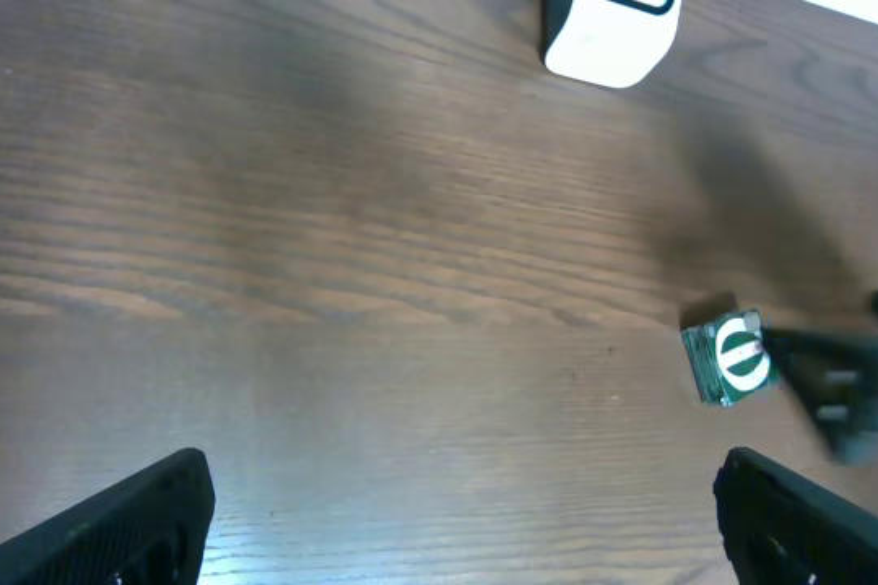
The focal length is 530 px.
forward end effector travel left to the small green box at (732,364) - 10.5 inches
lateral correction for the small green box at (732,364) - Right
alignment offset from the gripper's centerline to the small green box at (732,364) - 8.2 inches to the right, then 6.1 inches down
